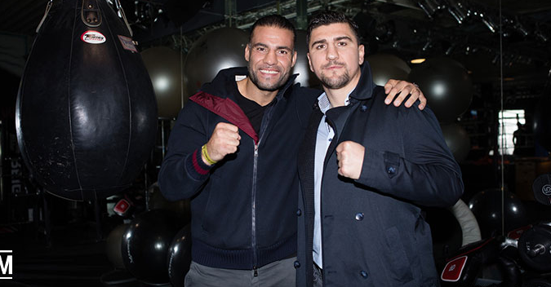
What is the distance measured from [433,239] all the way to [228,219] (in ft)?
15.1

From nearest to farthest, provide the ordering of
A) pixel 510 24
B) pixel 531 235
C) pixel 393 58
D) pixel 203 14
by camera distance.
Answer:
1. pixel 531 235
2. pixel 393 58
3. pixel 203 14
4. pixel 510 24

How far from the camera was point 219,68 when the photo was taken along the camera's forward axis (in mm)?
3052

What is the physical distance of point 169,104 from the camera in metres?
3.68

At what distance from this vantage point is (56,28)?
131 centimetres

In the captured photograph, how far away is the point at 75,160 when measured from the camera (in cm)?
124

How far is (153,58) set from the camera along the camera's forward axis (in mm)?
3722

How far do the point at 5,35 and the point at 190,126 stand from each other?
24.4 feet

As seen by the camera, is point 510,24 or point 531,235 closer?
point 531,235

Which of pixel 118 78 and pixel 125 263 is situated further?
pixel 125 263

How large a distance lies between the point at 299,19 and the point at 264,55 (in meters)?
2.82

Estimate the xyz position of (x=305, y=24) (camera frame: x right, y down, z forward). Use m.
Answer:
(0.30, -1.17, 4.33)

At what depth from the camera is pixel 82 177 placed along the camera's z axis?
1.27 metres

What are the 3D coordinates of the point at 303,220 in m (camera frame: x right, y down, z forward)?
(0.09, 0.26, 1.51)

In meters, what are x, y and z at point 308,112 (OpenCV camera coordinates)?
(0.14, -0.13, 1.83)

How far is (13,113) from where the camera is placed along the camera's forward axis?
7404mm

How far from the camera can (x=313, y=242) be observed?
1.52 m

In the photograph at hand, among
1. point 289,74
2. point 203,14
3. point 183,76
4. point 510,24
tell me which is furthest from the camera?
point 510,24

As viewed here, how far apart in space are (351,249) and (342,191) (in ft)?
0.59

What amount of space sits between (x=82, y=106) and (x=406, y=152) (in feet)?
3.13

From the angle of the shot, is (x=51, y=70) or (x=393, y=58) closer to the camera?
(x=51, y=70)

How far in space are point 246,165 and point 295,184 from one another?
0.21 m

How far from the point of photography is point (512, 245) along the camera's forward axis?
8.86 ft
